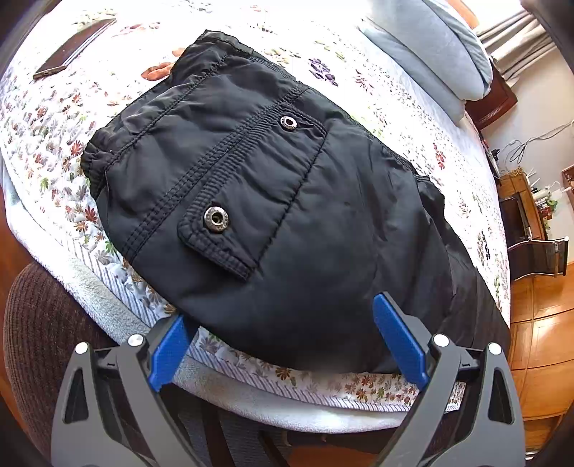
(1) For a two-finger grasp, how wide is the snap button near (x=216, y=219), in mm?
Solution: 12mm
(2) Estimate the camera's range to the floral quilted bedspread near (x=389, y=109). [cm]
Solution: 39.9cm
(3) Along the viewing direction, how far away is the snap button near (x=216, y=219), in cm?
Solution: 9.9cm
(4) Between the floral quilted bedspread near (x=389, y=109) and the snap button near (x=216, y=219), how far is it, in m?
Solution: 0.486m
